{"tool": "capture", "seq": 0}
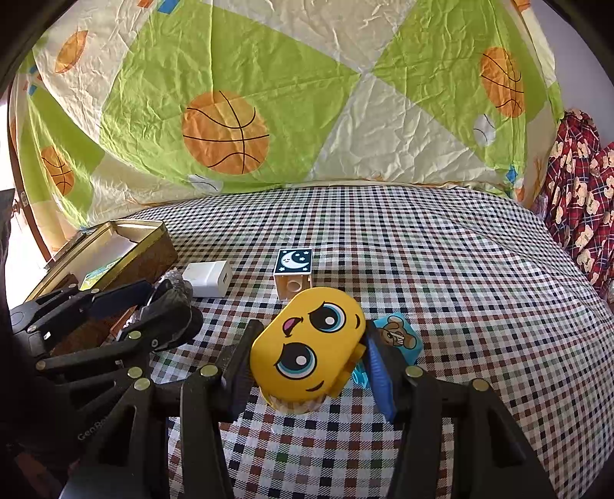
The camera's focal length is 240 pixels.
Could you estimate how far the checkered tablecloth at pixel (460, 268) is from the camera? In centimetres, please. 22.1
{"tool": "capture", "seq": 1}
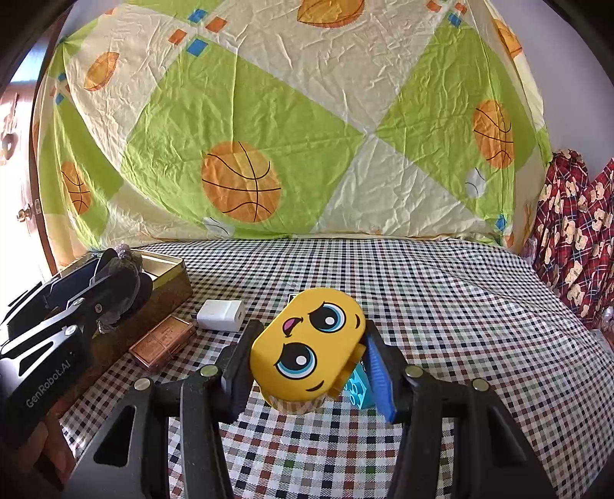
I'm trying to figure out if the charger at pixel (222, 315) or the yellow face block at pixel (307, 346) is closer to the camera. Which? yellow face block
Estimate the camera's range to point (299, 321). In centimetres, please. 10.4
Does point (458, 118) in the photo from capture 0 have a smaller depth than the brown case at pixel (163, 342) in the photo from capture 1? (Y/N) N
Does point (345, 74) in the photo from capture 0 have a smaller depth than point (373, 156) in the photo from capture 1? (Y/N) Y
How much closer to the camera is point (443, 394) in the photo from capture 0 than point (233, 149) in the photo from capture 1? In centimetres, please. 31.1
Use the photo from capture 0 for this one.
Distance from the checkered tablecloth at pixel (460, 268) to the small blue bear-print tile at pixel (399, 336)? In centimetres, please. 15.3
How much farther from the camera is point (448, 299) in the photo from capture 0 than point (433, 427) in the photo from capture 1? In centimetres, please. 14.3
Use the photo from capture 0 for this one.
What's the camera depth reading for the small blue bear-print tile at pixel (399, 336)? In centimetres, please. 12.4
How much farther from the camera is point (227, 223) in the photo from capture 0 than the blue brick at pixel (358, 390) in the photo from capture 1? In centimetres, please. 18.9
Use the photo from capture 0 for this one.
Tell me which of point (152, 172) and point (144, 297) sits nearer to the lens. point (144, 297)
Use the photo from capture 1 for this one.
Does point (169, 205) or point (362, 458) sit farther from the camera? point (169, 205)
